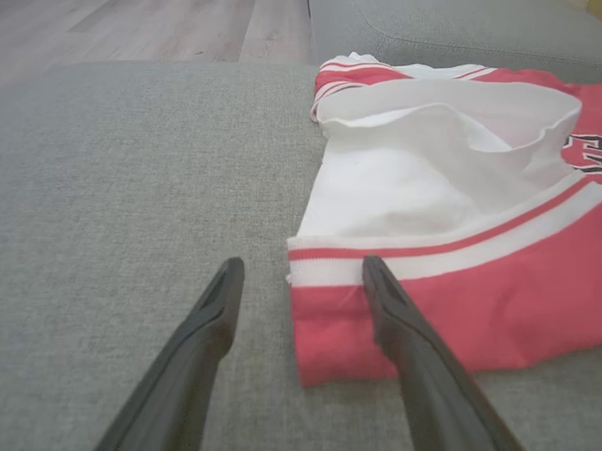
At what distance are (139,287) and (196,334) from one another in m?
0.06

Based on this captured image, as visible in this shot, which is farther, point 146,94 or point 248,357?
point 146,94

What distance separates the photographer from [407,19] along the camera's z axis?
471 mm

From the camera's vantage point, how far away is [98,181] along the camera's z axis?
0.521ft

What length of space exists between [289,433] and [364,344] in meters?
0.04

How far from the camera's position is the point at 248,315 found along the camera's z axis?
4.45 inches

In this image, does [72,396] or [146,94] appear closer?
[72,396]

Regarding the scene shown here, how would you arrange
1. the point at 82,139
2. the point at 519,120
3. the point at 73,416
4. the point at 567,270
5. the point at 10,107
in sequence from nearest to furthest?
the point at 73,416 < the point at 567,270 < the point at 519,120 < the point at 82,139 < the point at 10,107

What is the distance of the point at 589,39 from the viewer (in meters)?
0.49

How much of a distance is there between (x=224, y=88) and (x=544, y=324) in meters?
0.24

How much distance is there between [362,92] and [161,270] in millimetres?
125

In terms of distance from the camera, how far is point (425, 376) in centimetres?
6.3

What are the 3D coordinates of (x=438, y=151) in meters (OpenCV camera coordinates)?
(0.062, -0.033, 0.139)

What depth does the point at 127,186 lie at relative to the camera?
156mm

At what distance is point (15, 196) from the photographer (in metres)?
0.15

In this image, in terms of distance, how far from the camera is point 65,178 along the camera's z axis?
161mm

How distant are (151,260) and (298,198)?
0.236 ft

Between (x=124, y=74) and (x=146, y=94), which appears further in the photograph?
(x=124, y=74)

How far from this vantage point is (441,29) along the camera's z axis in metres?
0.46

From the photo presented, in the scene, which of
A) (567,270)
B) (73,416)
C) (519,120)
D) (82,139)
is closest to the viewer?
(73,416)

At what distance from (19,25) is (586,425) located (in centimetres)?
194.9

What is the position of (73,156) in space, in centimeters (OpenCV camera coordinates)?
(-13.1, -4.0, 17.4)

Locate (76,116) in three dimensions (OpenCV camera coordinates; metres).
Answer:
(-0.151, -0.073, 0.205)
